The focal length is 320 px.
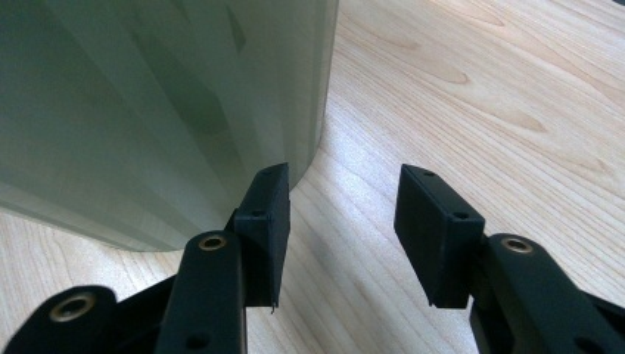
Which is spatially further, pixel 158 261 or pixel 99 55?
pixel 158 261

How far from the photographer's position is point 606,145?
17.0cm

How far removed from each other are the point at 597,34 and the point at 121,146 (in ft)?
0.937

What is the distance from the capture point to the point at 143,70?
71 millimetres

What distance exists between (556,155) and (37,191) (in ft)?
0.715

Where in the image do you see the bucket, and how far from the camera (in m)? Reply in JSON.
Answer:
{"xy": [161, 111], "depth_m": 0.082}

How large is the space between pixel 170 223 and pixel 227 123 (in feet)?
0.173

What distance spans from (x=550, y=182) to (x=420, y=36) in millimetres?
123

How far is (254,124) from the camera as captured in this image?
10.9cm

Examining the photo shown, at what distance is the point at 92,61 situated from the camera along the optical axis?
2.49 inches

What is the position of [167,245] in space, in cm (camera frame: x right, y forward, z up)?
(-6.5, 14.3, -3.1)

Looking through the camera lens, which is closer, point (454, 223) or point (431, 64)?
point (454, 223)

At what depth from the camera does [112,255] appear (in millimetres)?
151

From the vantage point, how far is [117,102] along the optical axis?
73 millimetres

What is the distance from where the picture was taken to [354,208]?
15.8 cm

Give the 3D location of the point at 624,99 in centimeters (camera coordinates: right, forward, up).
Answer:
(18.0, 18.4, 4.4)

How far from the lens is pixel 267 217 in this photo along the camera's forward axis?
7.3 centimetres

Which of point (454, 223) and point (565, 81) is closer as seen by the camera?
point (454, 223)
